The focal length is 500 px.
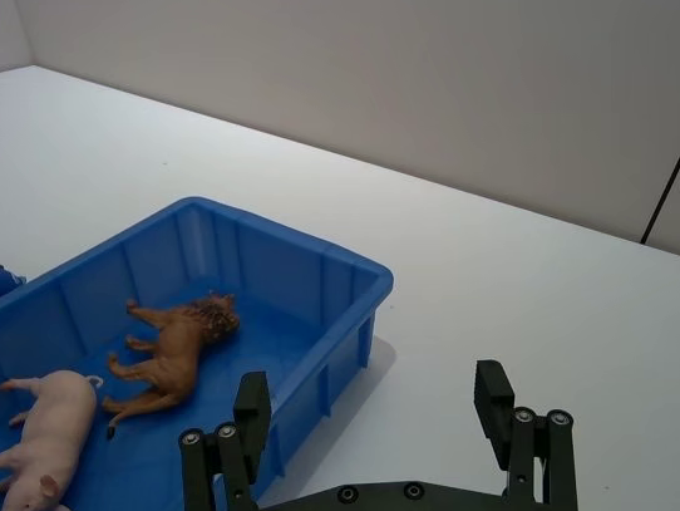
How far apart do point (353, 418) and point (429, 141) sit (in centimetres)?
34.3

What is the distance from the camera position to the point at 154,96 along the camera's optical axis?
2.389 feet

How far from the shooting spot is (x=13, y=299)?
0.909ft

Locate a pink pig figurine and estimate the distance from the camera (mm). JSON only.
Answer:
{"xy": [38, 440], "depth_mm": 248}

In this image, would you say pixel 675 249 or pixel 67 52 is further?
pixel 67 52

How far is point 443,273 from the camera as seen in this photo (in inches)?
16.83

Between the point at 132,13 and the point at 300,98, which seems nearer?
the point at 300,98

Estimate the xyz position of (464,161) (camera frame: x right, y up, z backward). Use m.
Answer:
(0.137, 0.103, -0.537)

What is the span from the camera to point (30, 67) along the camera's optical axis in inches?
32.01

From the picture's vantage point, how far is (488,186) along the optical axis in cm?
53.7

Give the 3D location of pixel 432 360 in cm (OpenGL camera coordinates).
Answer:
(6.5, -7.4, -34.6)

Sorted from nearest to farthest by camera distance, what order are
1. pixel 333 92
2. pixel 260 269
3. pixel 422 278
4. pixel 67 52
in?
pixel 260 269 < pixel 422 278 < pixel 333 92 < pixel 67 52

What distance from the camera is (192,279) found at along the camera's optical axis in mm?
395

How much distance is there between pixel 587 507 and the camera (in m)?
0.263

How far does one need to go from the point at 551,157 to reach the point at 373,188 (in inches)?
7.26

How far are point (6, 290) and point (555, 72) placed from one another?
478 mm

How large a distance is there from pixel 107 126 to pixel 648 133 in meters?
0.618

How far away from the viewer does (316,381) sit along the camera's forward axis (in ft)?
0.890
